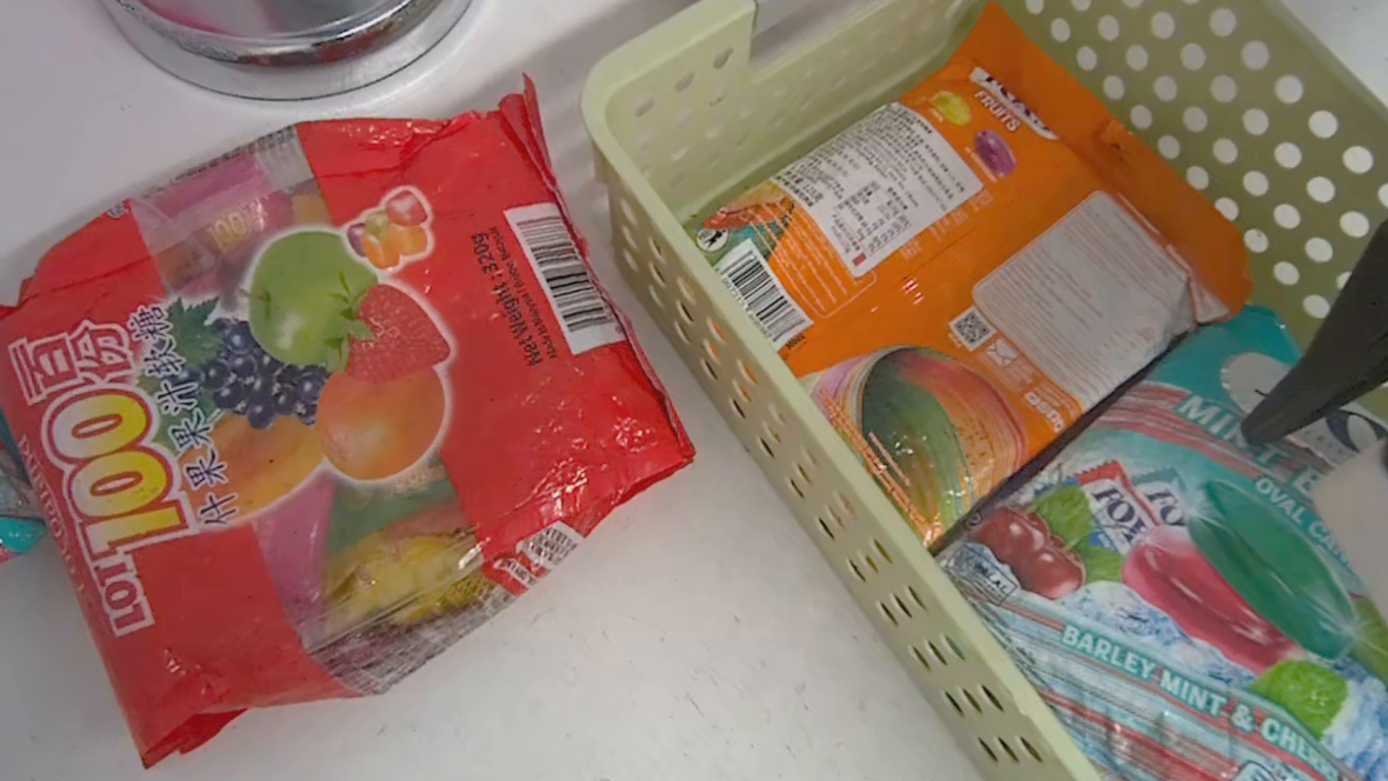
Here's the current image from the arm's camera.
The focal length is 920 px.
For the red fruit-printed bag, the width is 6.2 inches.
